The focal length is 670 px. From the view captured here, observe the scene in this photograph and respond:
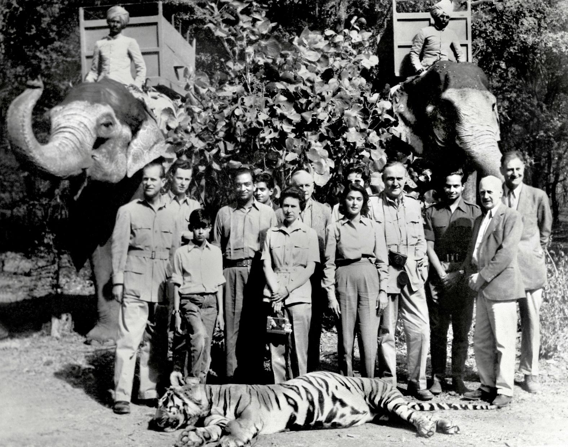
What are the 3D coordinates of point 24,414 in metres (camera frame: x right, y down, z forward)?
(-1.75, 1.29, 4.55)

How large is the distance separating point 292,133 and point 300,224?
126 centimetres

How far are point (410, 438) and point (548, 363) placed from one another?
2731 mm

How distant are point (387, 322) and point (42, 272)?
7261 millimetres

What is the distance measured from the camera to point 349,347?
494cm

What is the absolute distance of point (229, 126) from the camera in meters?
5.90

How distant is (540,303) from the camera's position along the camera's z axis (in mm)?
6043

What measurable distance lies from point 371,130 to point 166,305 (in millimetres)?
2687

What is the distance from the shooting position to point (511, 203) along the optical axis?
5.43 meters

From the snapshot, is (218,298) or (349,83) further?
(349,83)

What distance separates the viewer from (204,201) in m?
6.32

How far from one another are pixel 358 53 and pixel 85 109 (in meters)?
2.83

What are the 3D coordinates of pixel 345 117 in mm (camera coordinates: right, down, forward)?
(554, -947, 6043)

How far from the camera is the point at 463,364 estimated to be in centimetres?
535

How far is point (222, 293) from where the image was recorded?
17.0 feet

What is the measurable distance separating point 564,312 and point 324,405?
11.8 feet

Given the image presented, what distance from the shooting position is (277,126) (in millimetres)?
5840

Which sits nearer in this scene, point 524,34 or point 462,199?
point 462,199

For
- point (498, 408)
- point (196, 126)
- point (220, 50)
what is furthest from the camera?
point (220, 50)

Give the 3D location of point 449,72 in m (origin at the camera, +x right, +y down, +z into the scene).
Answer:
(1.86, -1.69, 7.56)

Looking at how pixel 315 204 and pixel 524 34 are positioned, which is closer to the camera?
pixel 315 204

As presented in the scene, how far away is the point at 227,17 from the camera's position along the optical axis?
6340 millimetres

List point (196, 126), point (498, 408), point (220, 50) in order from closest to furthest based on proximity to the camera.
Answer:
point (498, 408), point (196, 126), point (220, 50)
